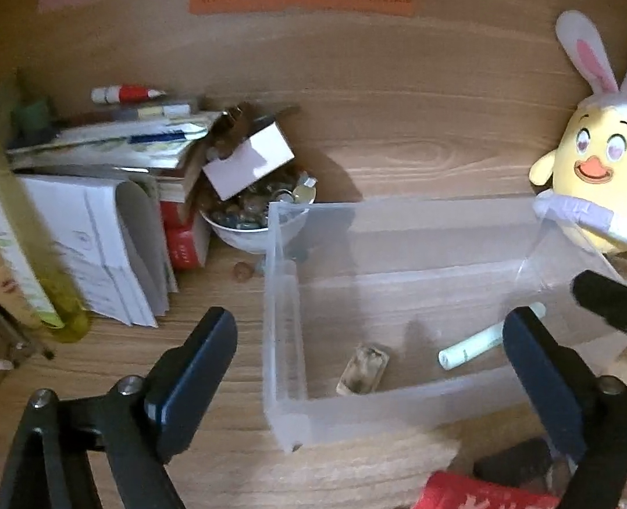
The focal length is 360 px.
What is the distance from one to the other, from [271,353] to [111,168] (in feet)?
0.535

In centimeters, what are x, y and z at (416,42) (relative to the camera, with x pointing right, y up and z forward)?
(9.5, 20.5, 29.0)

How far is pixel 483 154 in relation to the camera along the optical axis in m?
0.378

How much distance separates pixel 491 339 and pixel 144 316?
0.276 m

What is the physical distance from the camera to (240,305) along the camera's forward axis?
0.301 meters

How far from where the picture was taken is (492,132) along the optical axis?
359 millimetres

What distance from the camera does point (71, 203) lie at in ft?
0.656

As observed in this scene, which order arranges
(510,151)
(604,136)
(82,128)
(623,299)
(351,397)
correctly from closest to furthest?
(623,299) < (351,397) < (82,128) < (604,136) < (510,151)

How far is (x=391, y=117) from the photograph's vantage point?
34.5 centimetres

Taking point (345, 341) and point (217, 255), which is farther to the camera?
point (217, 255)

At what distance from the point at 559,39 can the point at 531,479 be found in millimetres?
428

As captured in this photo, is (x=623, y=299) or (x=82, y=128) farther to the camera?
(x=82, y=128)

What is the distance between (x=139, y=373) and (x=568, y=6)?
1.812ft

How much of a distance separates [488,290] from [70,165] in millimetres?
365

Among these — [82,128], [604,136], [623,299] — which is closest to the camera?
[623,299]

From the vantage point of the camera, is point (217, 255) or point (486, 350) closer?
point (486, 350)

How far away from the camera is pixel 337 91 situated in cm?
32.3

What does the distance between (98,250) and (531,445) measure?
0.311 m

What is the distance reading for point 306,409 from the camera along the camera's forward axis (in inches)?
6.17

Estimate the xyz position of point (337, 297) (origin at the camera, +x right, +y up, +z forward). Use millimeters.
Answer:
(20, -37, 304)

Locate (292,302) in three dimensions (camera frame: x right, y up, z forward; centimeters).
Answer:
(-1.7, -3.8, 28.1)

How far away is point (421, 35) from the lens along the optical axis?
286 mm

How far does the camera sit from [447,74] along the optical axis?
0.314 metres
